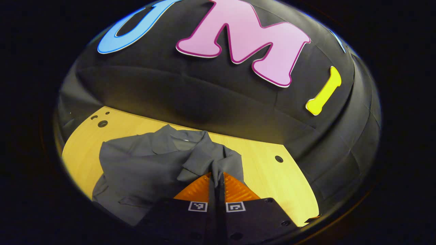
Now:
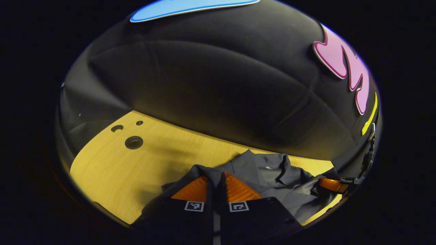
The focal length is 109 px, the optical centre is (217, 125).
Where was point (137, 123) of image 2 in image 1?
[107, 113]
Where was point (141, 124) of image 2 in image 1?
[109, 113]
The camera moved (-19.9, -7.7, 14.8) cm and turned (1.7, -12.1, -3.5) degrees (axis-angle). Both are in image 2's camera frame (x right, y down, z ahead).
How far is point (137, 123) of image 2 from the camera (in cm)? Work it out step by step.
Match in image 1: (107, 113)
Lens distortion: too large to triangulate
Depth by eye ≈ 27.5 cm
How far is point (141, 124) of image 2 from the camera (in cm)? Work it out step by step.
Match in image 1: (109, 113)
Lens distortion: too large to triangulate
Depth by eye ≈ 27.8 cm
